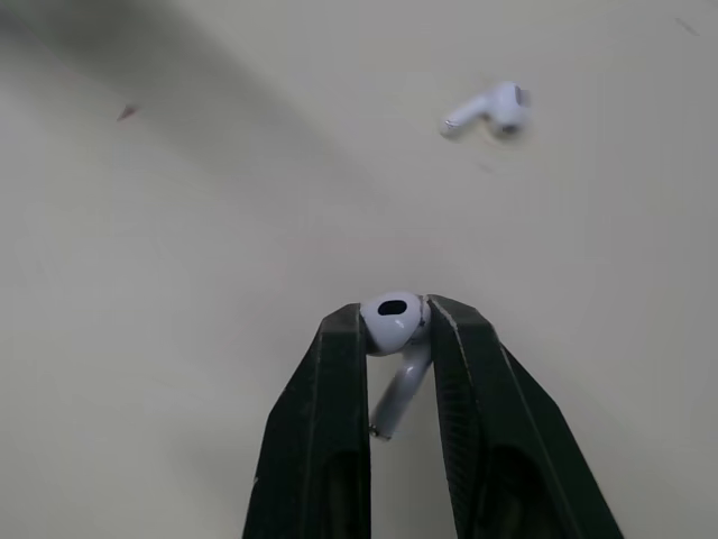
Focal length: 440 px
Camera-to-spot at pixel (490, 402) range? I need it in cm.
6.4 cm

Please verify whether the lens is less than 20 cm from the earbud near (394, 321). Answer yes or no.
yes

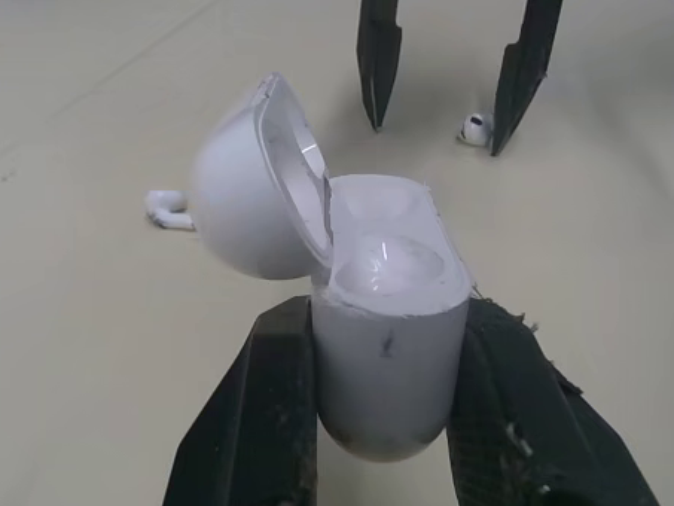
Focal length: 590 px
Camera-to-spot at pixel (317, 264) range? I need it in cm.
7.7 cm

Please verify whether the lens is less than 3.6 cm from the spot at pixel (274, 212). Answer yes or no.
no

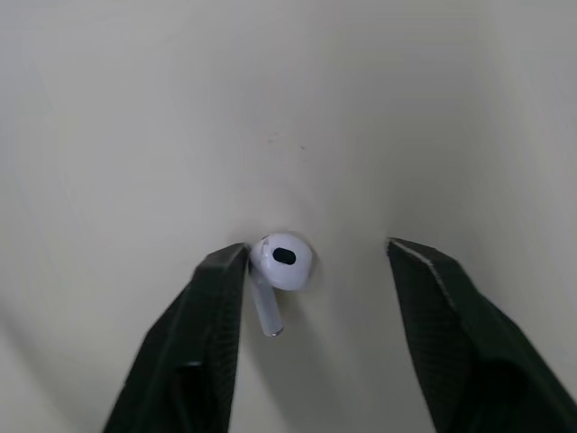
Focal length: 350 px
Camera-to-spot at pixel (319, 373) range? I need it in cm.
11.5 cm

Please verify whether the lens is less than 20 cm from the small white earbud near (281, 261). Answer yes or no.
yes

